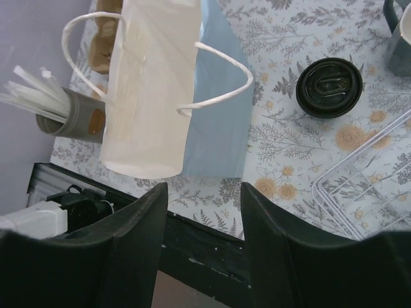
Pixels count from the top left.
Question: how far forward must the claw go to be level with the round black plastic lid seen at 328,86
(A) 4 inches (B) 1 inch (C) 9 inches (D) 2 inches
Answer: (C)

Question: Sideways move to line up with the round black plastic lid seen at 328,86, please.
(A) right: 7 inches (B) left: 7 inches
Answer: (A)

